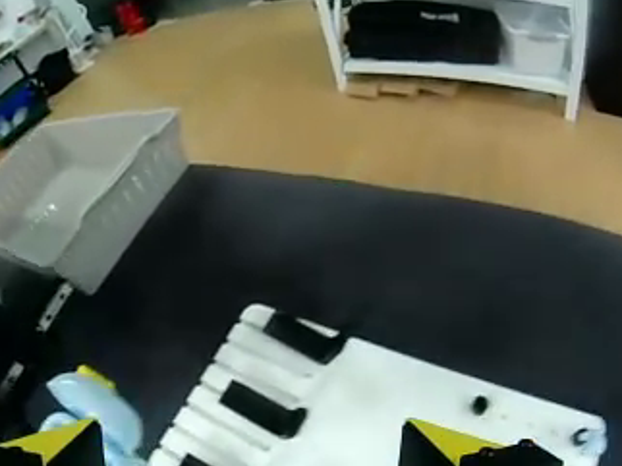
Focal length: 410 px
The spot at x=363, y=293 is 0 mm above the table.
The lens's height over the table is 277 mm.
